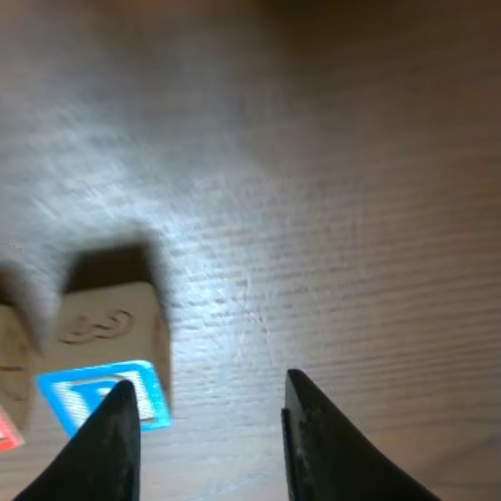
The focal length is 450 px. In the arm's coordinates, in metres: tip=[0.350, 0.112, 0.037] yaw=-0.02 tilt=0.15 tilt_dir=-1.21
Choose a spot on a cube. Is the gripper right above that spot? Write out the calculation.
Cube: pixel (109, 336)
Going straight down, the gripper lands at: (190, 279)
Gap right in the image ~ -0.022 m
Gap up in the image ~ -0.002 m
Image right, in the arm's axes = (cos(yaw), sin(yaw)) = (cos(-0.02), sin(-0.02)) = (1.000, -0.020)
Image up, in the arm's axes = (-sin(yaw), cos(yaw)) = (0.020, 1.000)
Move = gap right * image right + gap up * image up = -0.022 * (1.000, -0.020) + (-0.002) * (0.020, 1.000) = (-0.022, -0.002) m
New position = tip + move = (0.350, 0.112) + (-0.022, -0.002) = (0.328, 0.110) m
Distance to move = sqrt((-0.022)**2 + (-0.002)**2) = 0.022 m
Lined up (within 0.02 m)? 0.022 >= 0.02, so no
